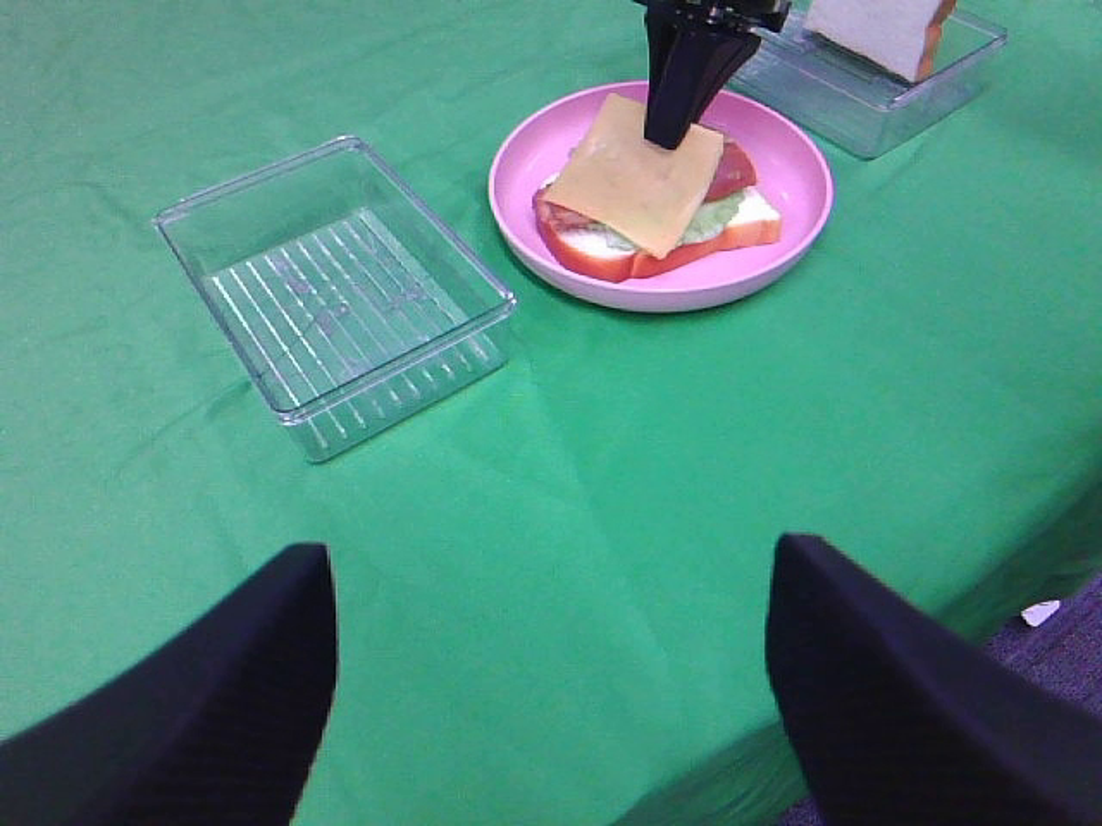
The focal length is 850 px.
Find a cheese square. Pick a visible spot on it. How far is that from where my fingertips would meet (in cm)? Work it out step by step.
Where the fingertips would meet: pixel (547, 598), depth: about 12.1 cm
Cheese square: pixel (641, 188), depth: about 49.9 cm
Ahead = object depth - fingertip depth = 49.9 - 12.1 = 37.8 cm
Right of the fingertips: about 5.5 cm
Down from the fingertips: about -14.2 cm
Total distance = sqrt(ahead^2 + right^2 + down^2) = sqrt(37.8^2 + 5.5^2 + (-14.2)^2) = 40.8 cm
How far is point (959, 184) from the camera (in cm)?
55.9
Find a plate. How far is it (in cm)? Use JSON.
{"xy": [794, 172], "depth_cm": 54.6}
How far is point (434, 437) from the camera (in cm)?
44.3
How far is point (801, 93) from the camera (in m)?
0.601
